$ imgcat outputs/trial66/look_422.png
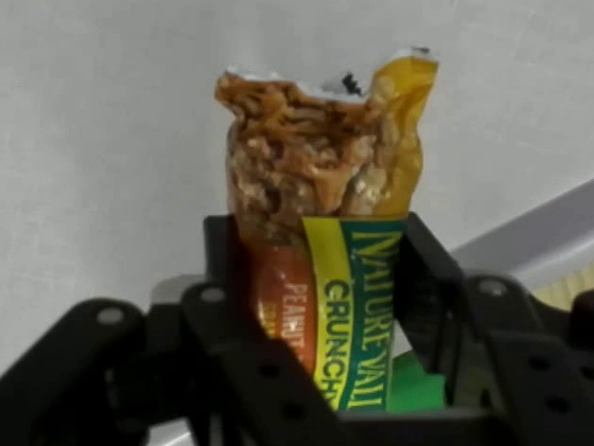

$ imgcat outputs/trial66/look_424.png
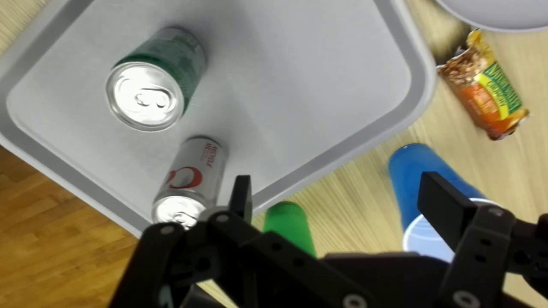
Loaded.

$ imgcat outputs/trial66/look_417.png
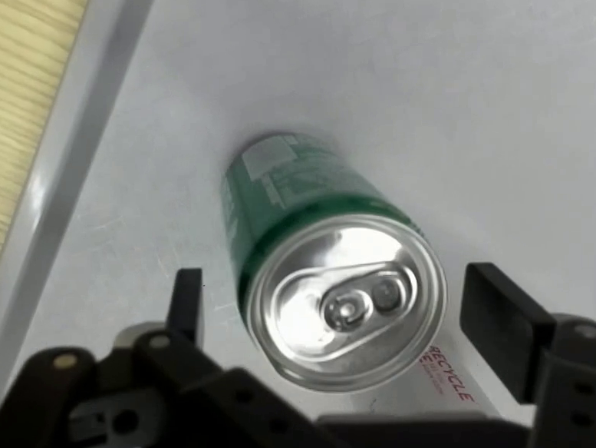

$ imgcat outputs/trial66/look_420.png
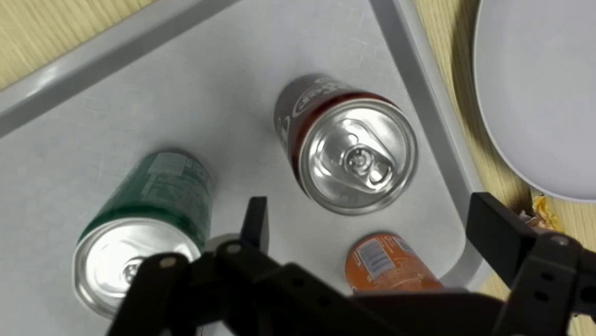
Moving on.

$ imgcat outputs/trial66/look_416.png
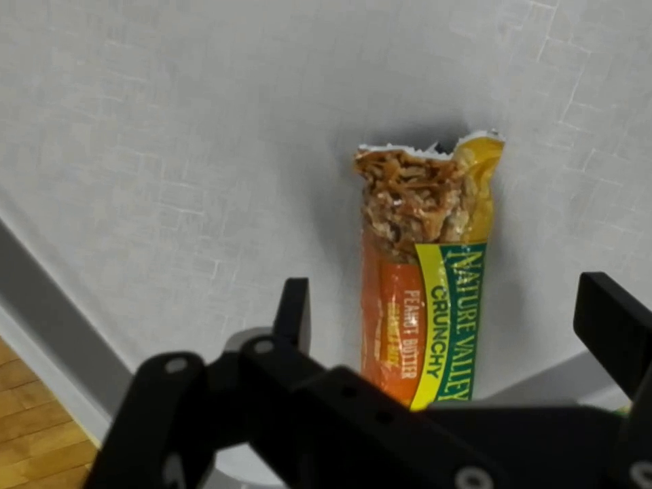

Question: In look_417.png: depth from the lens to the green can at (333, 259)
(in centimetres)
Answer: The green can at (333, 259) sits about 14.6 centimetres away.

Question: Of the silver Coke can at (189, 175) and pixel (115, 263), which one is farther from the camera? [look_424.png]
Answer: Farther: pixel (115, 263)

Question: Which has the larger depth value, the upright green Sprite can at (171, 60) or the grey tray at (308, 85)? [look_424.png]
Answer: It would be the grey tray.

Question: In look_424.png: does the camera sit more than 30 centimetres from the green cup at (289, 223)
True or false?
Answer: True.

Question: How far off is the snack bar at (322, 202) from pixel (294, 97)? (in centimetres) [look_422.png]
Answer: They're about 2.3 centimetres apart.

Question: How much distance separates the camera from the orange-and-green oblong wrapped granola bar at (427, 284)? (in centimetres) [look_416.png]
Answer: The orange-and-green oblong wrapped granola bar at (427, 284) sits about 16.4 centimetres away.

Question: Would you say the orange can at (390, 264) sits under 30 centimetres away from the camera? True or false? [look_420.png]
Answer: True.

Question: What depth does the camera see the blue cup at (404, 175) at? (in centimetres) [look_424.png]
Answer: It's about 33.8 centimetres away.

